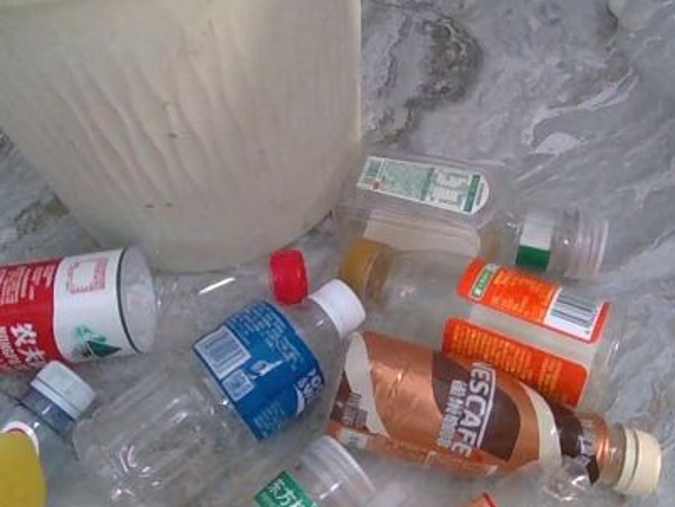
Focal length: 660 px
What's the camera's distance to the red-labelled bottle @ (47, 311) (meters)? 0.365 m
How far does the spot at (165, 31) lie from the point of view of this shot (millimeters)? 267 mm
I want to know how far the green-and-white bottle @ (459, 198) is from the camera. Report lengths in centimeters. 38.3 cm
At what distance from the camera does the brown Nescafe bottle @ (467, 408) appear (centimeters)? 31.6 cm
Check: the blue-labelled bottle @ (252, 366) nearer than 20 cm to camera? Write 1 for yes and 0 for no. 0
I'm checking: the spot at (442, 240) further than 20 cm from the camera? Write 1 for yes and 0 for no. 1
